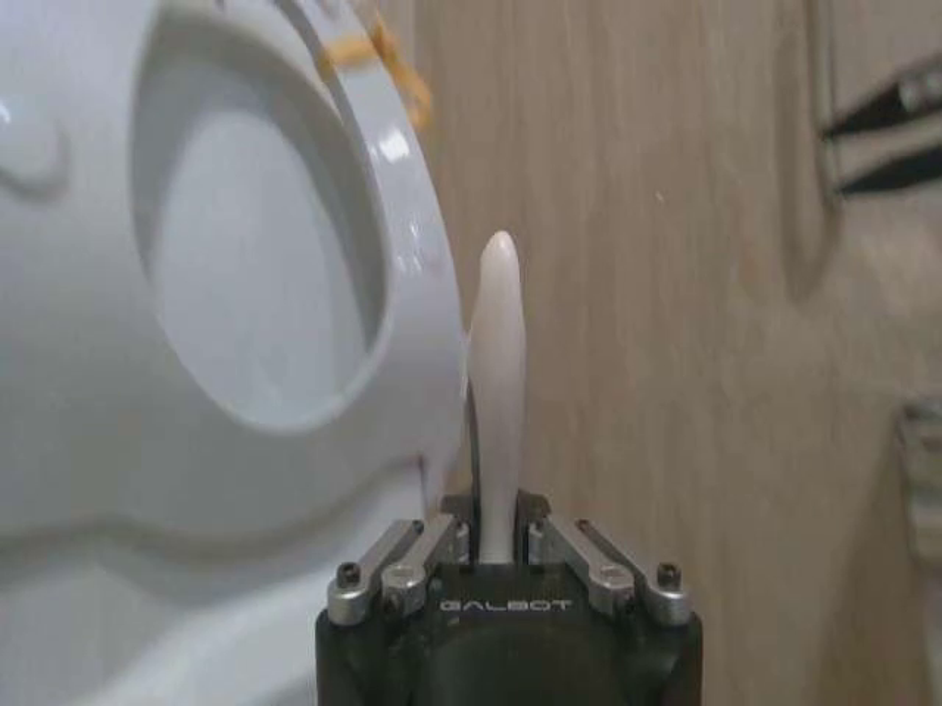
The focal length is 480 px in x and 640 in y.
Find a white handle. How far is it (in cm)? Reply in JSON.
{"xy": [501, 383], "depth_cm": 17.7}
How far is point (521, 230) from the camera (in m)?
0.830
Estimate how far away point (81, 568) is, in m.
0.292
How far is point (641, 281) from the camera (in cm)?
68.6
